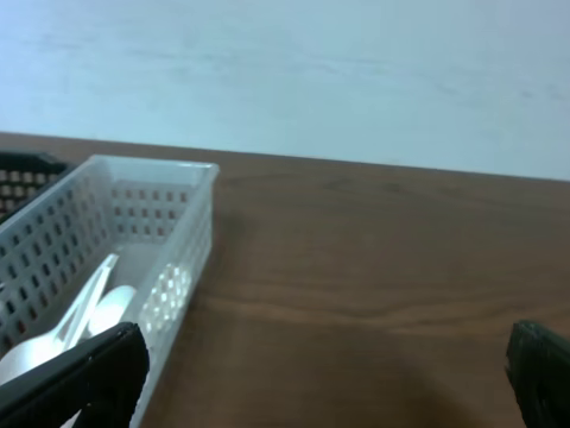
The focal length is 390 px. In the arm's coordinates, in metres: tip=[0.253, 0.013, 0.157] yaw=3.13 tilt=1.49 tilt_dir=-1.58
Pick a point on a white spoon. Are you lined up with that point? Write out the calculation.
White spoon: at (44, 346)
Going straight down, the gripper lands: below the image
Offset right in the image ≈ -0.186 m
Offset up in the image ≈ 0.119 m
Image right, in the arm's axes = (cos(yaw), sin(yaw)) = (cos(3.13), sin(3.13)) = (-1.000, 0.012)
Image up, in the arm's axes = (-sin(yaw), cos(yaw)) = (-0.012, -1.000)
Move = offset right × image right + offset up × image up = -0.186 × (-1.000, 0.012) + 0.119 × (-0.012, -1.000) = (0.185, -0.121) m
Target = tip + move = (0.253, 0.013) + (0.185, -0.121) = (0.438, -0.108) m
Length of the move = √(0.185² + (-0.121)²) = 0.221 m
Lined up (within 0.02 m)? 0.221 ≥ 0.02, so no
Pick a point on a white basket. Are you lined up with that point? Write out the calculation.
White basket: at (128, 206)
Going straight down, the gripper lands: below the image
Offset right in the image ≈ -0.184 m
Offset up in the image ≈ 0.264 m
Image right, in the arm's axes = (cos(yaw), sin(yaw)) = (cos(3.13), sin(3.13)) = (-1.000, 0.012)
Image up, in the arm's axes = (-sin(yaw), cos(yaw)) = (-0.012, -1.000)
Move = offset right × image right + offset up × image up = -0.184 × (-1.000, 0.012) + 0.264 × (-0.012, -1.000) = (0.181, -0.266) m
Target = tip + move = (0.253, 0.013) + (0.181, -0.266) = (0.434, -0.253) m
Length of the move = √(0.181² + (-0.266)²) = 0.322 m
Lined up (within 0.02 m)? 0.322 ≥ 0.02, so no
